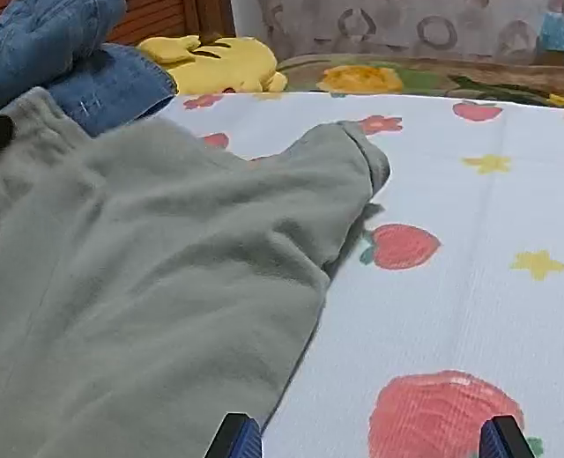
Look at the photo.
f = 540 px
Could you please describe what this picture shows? A grey-green garment lies on a white cover printed with strawberries and yellow stars, with blue clothing, a yellow plush-looking item and patterned fabrics behind it, and two gripper fingertips at the bottom edge.
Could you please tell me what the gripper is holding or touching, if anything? The gripper does not appear to be holding anything; its fingers are open.
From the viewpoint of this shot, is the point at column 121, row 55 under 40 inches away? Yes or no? Yes
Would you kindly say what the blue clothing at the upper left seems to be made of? It seems to be made of denim.
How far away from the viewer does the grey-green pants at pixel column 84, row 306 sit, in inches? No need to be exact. 8
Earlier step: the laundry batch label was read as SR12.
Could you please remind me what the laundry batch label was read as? The laundry batch label was read as SR12.
